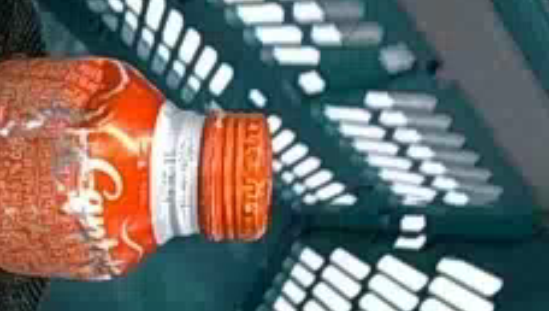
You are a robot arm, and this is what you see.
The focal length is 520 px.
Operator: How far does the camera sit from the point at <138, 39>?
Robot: roughly 12.6 inches
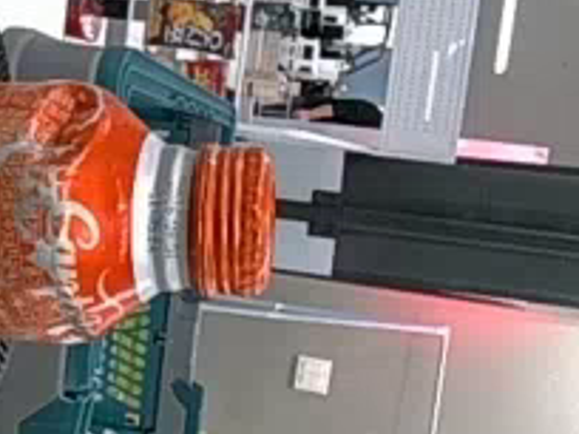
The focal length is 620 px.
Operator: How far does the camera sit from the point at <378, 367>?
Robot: roughly 89.5 inches
